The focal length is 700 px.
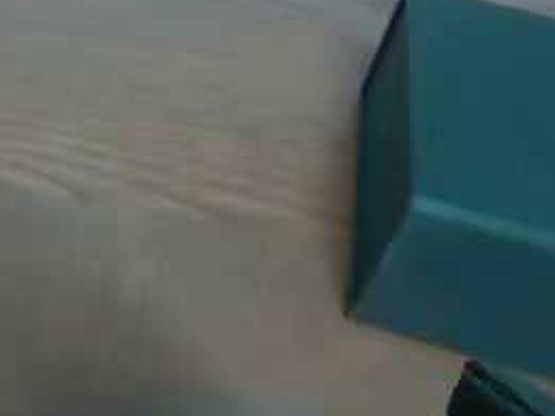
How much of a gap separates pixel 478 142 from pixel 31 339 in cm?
21.1

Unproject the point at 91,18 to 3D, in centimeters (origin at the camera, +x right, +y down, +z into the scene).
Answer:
(-12.7, -13.0, 45.7)

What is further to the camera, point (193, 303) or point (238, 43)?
point (238, 43)

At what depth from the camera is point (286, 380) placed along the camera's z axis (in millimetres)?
316

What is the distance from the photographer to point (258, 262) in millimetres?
355

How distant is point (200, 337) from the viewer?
0.317m

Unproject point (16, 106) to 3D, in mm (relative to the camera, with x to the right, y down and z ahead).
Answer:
(-151, -59, 382)

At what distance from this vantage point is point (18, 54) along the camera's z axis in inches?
16.28

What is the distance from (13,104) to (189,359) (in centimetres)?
18.5

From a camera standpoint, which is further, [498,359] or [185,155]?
[185,155]

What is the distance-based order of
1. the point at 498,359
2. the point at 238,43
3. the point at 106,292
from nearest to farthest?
1. the point at 106,292
2. the point at 498,359
3. the point at 238,43

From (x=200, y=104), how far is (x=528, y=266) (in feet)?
0.679

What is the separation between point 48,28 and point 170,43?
0.272ft

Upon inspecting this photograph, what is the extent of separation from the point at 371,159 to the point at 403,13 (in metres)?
0.081

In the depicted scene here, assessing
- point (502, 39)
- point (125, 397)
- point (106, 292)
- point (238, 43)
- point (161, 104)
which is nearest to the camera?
point (125, 397)

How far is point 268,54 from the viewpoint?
479mm

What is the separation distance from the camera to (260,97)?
0.443 metres

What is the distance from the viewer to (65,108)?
0.391m

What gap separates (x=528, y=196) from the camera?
308mm

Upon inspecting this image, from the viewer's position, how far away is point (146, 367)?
300 mm

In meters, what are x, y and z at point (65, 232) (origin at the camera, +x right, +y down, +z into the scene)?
(-0.105, 0.013, 0.333)

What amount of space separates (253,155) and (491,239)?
152mm

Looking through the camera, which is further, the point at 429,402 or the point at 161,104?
the point at 161,104
